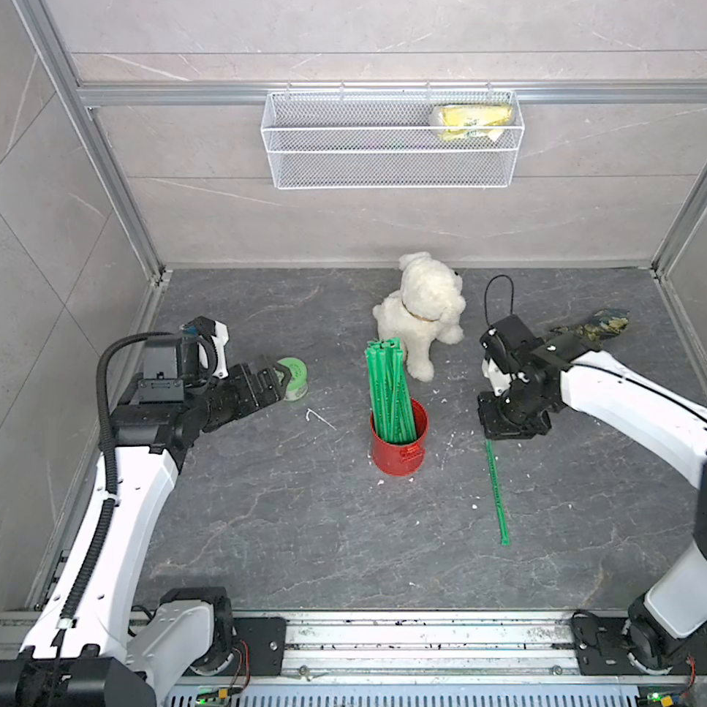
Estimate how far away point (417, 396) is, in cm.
102.8
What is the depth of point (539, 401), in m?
0.700
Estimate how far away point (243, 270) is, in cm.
123.3
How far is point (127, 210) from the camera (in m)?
1.117
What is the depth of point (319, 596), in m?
0.798
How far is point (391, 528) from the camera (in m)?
0.863
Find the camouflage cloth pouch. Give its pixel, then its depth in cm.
(605, 324), 107.3 cm
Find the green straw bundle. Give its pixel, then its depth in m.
(395, 417), 0.863 m
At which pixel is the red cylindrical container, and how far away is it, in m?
(398, 459), 0.853 m
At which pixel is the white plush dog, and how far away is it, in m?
(426, 310), 0.945 m
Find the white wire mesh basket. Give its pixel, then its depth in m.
(464, 139), 0.909 m
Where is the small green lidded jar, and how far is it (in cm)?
(297, 381), 99.1 cm
